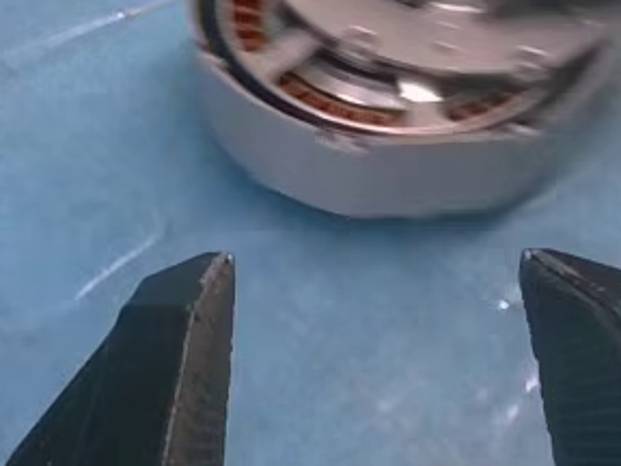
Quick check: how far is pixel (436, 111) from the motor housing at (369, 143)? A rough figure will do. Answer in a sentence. The vector from pixel (436, 111) to the motor housing at (369, 143) has a length of 15 mm.
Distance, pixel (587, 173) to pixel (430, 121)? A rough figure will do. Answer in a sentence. The distance from pixel (587, 173) to pixel (430, 121) is 55 mm.
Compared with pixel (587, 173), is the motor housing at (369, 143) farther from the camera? no
